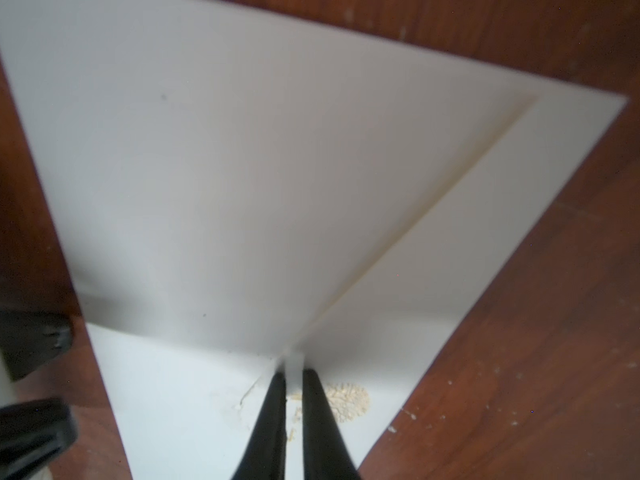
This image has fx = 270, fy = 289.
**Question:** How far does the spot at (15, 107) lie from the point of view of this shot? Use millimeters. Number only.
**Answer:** 47

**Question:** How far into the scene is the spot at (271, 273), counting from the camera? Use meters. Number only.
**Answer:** 0.070

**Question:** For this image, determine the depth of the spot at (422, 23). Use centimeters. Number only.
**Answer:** 4.6

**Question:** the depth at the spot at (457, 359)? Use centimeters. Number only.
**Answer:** 9.2

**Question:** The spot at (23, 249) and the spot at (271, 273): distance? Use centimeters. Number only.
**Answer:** 6.7

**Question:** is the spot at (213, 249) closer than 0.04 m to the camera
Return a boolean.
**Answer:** false

